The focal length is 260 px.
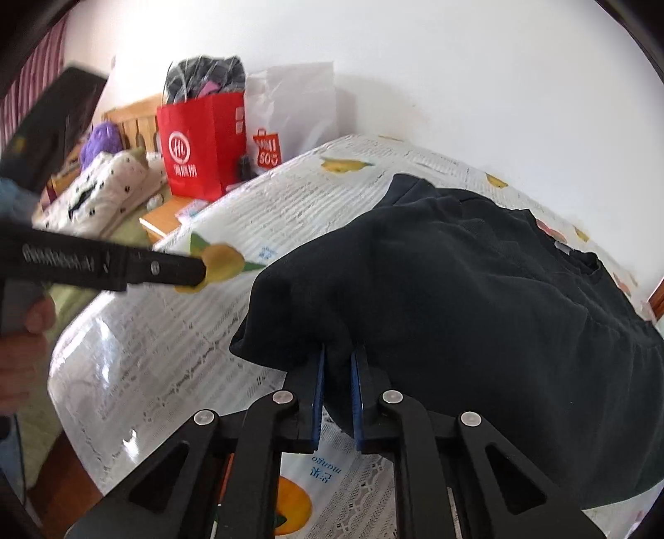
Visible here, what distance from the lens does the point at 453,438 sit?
2.37 inches

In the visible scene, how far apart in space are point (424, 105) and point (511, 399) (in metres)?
0.543

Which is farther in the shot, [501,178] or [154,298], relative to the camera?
[501,178]

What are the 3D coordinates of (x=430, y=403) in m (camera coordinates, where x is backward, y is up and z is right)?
(-0.110, -0.059, 0.046)

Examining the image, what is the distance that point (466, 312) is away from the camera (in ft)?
0.404

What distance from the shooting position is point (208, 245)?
0.220 m

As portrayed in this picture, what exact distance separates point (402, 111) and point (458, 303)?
502 millimetres

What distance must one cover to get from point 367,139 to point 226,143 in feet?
1.035

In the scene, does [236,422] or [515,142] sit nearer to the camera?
[236,422]

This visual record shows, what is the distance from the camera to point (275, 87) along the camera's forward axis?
389mm

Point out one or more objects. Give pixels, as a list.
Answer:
- dark navy garment (477, 290)

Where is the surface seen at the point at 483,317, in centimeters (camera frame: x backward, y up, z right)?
(-12.1, -1.9, 7.9)

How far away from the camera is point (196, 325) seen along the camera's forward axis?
0.164 metres

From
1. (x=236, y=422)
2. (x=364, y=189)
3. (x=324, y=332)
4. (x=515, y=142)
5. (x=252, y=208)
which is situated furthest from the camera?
(x=515, y=142)

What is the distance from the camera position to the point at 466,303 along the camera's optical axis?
125 mm

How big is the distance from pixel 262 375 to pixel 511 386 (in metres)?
0.142

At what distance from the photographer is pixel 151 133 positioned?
2.957ft

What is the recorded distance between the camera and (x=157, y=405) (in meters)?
0.121
